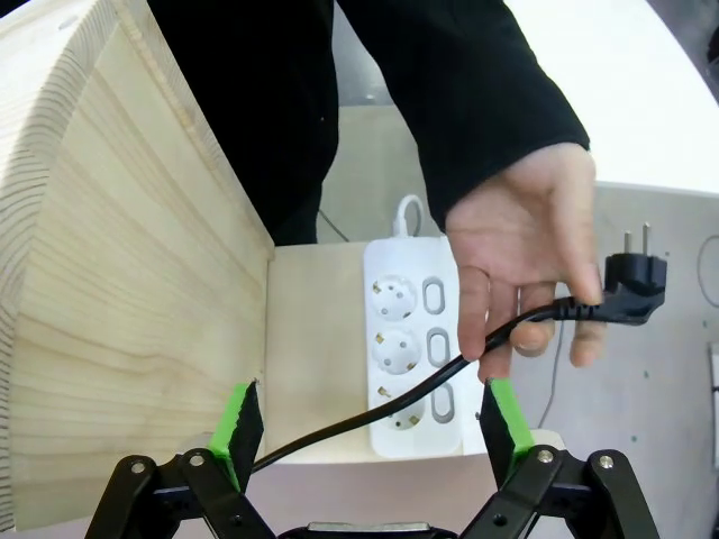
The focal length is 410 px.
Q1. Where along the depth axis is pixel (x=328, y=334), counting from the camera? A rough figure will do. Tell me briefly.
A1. 35 centimetres from the camera.

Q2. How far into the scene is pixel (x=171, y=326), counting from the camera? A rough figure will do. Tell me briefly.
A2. Depth: 19 centimetres.

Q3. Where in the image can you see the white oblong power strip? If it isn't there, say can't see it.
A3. (x=415, y=341)

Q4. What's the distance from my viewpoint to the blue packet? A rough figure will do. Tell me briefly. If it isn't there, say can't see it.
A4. can't see it

